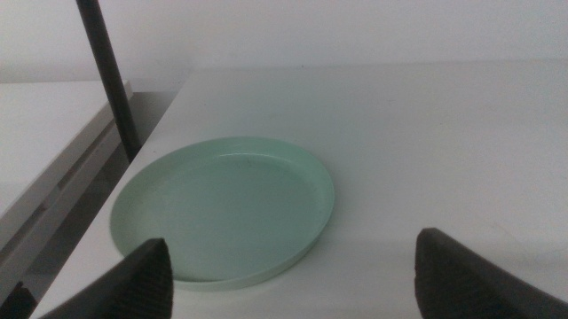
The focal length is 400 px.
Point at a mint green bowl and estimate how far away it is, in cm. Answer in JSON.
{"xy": [232, 196], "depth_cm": 36.8}
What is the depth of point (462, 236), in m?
0.311
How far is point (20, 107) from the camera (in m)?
0.557
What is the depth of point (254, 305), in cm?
26.7
